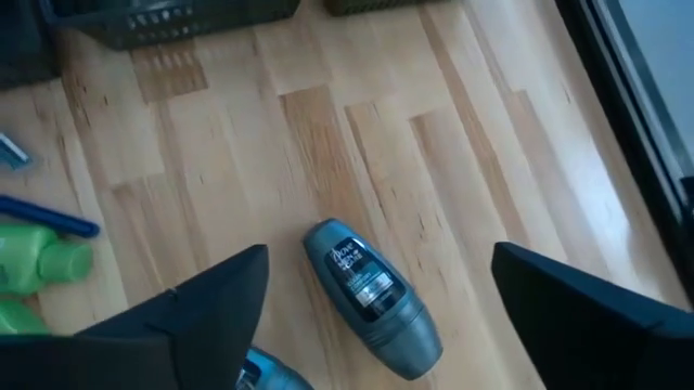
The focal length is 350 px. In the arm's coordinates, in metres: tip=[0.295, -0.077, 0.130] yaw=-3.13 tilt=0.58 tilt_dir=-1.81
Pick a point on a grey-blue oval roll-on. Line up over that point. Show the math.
Grey-blue oval roll-on: at (372, 295)
Going straight down, the gripper lands at: (343, 261)
Offset right in the image ≈ 0.016 m
Offset up in the image ≈ -0.019 m
Image right, in the arm's axes = (cos(yaw), sin(yaw)) = (cos(-3.13), sin(-3.13)) = (-1.000, -0.012)
Image up, in the arm's axes = (-sin(yaw), cos(yaw)) = (0.012, -1.000)
Move = offset right × image right + offset up × image up = 0.016 × (-1.000, -0.012) + (-0.019) × (0.012, -1.000) = (-0.016, 0.019) m
New position = tip + move = (0.295, -0.077) + (-0.016, 0.019) = (0.279, -0.058) m
Length of the move = √((-0.016)² + 0.019²) = 0.025 m
Lined up before the move (within 0.02 m)? 0.025 ≥ 0.02, so no
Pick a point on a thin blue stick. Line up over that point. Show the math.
Thin blue stick: at (49, 217)
Going straight down, the gripper lands at: (343, 261)
Offset right in the image ≈ -0.172 m
Offset up in the image ≈ 0.025 m
Image right, in the arm's axes = (cos(yaw), sin(yaw)) = (cos(-3.13), sin(-3.13)) = (-1.000, -0.012)
Image up, in the arm's axes = (-sin(yaw), cos(yaw)) = (0.012, -1.000)
Move = offset right × image right + offset up × image up = -0.172 × (-1.000, -0.012) + 0.025 × (0.012, -1.000) = (0.172, -0.023) m
New position = tip + move = (0.295, -0.077) + (0.172, -0.023) = (0.467, -0.100) m
Length of the move = √(0.172² + (-0.023)²) = 0.174 m
Lined up before the move (within 0.02 m)? 0.174 ≥ 0.02, so no
